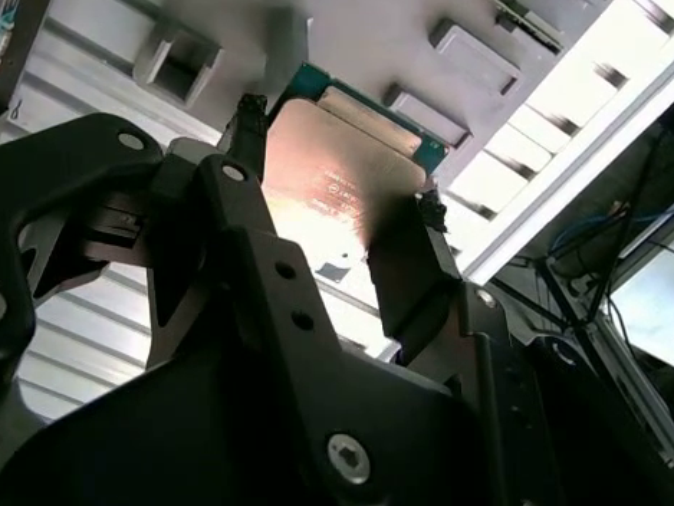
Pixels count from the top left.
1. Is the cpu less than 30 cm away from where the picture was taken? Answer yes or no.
Yes
